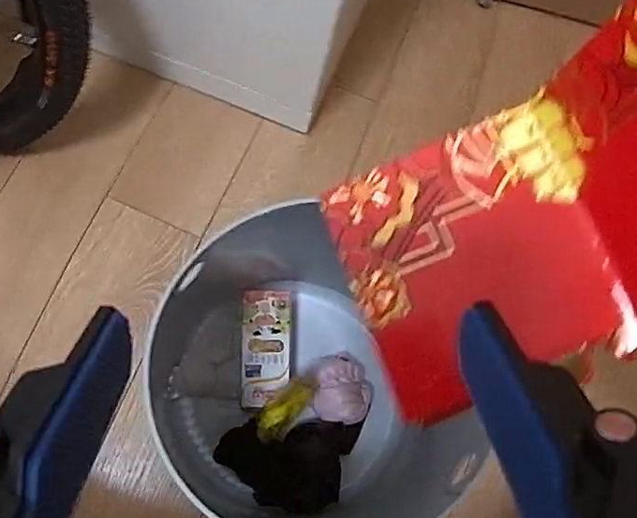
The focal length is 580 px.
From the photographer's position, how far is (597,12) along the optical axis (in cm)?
78.6

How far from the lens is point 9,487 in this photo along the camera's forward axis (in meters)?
0.069

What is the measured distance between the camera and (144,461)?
54.6 cm

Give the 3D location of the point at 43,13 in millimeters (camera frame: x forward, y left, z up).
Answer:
(421, 238, 205)

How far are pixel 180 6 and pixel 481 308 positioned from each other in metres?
0.531

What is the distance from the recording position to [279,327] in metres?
0.567

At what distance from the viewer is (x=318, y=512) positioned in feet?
1.636

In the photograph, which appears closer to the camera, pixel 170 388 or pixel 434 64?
pixel 170 388

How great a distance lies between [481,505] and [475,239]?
0.509m

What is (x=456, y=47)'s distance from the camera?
761 mm

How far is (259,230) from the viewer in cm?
37.5

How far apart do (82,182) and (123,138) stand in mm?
73

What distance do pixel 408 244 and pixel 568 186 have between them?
58 mm

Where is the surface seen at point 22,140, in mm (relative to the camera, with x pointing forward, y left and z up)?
(563, 326, 121)

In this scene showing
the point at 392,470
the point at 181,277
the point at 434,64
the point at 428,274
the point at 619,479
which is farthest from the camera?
the point at 434,64

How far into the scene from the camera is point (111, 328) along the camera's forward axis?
0.344 ft

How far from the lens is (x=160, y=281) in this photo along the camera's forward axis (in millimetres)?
606

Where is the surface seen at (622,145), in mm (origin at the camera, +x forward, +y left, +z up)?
(155, -93, 31)

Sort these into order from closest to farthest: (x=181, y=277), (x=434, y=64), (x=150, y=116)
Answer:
1. (x=181, y=277)
2. (x=150, y=116)
3. (x=434, y=64)

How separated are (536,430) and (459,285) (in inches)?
3.94

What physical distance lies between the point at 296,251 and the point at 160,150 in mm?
278

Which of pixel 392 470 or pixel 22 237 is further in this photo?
pixel 22 237

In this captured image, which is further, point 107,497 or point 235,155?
point 235,155
